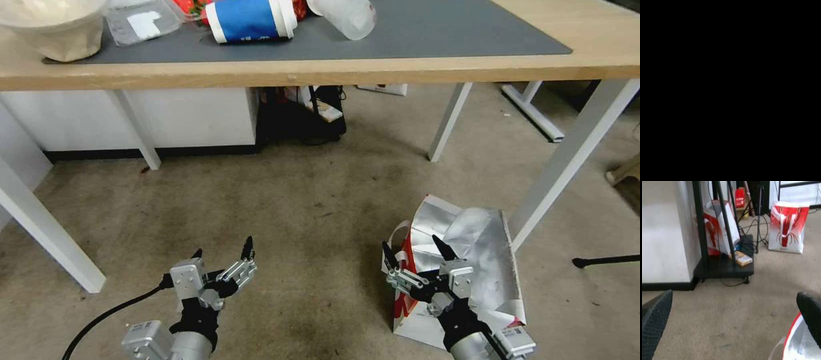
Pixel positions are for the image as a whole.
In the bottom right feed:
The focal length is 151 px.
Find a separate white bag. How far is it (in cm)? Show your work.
Location: (789, 227)
Opposite edges: (770, 224), (804, 228)
Size in the image = sqrt((804 - 770)**2 + (228 - 224)**2) = 34 px
Actual size ~ 26.4 cm
Depth = focal length * actual size / size in the image = 151 * 26.4 / 34 = 117.2 cm
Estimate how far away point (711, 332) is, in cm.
72.2
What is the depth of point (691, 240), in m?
1.021
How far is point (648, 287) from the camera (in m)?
1.067
